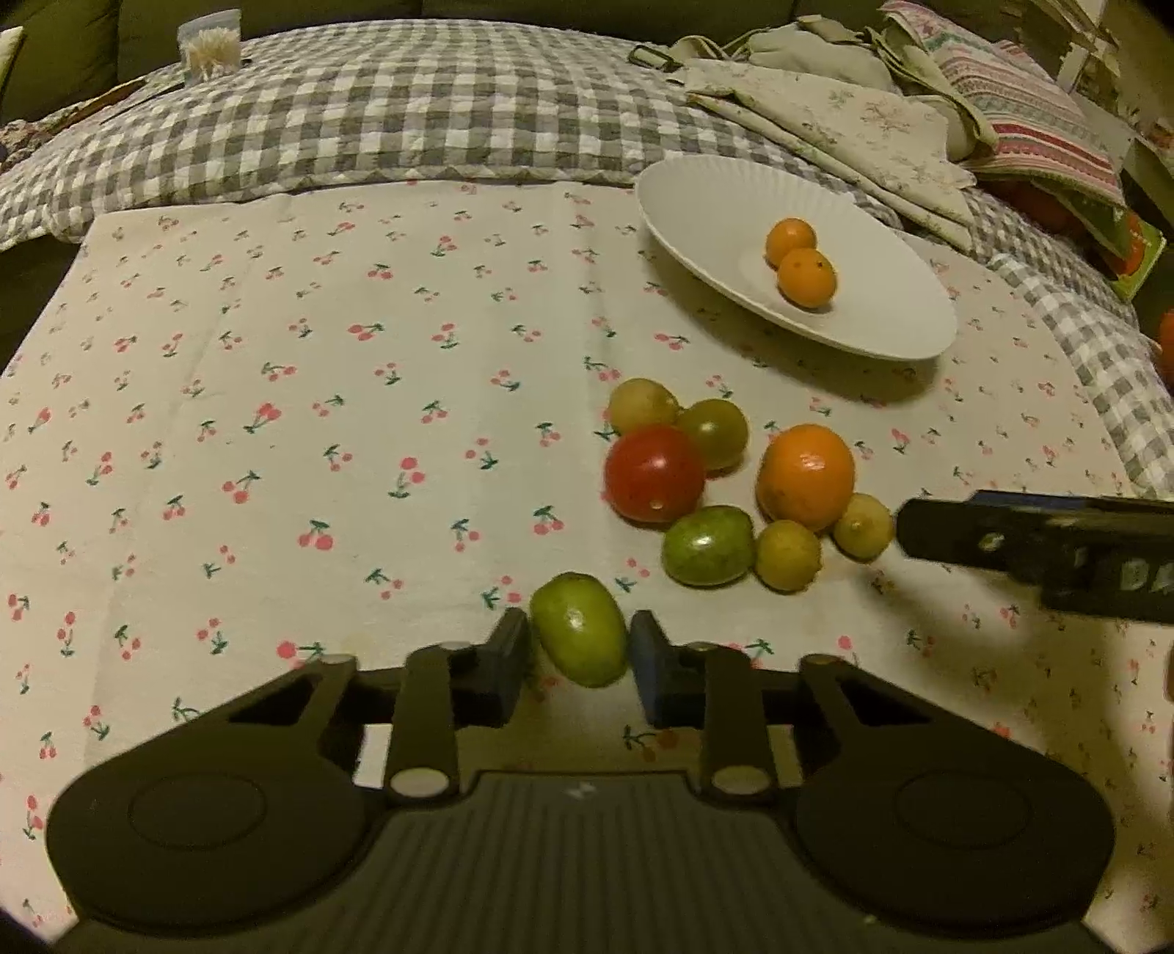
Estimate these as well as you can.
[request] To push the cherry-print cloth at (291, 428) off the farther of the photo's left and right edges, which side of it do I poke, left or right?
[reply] left
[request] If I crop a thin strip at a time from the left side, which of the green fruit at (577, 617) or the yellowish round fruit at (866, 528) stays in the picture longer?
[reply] the yellowish round fruit
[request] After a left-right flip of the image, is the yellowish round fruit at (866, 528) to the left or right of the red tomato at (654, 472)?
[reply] left
